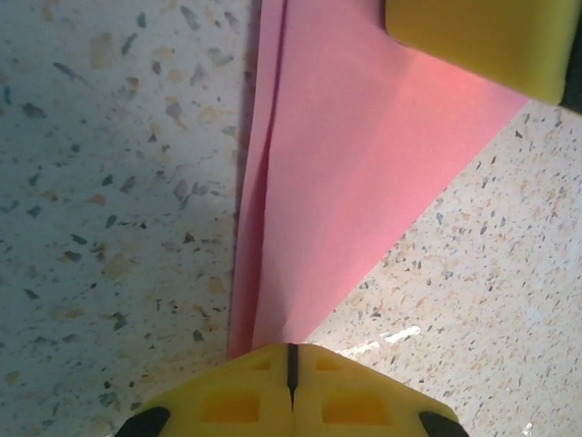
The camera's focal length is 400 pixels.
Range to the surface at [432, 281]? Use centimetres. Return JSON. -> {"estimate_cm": 12.1}
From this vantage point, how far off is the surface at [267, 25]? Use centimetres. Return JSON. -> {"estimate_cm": 7.1}
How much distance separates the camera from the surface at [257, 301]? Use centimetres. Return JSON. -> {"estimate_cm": 8.9}
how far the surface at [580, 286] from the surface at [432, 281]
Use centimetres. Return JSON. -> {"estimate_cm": 10.9}
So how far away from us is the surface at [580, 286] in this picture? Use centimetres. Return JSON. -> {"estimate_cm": 18.1}
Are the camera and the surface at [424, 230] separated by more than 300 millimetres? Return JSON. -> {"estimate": false}
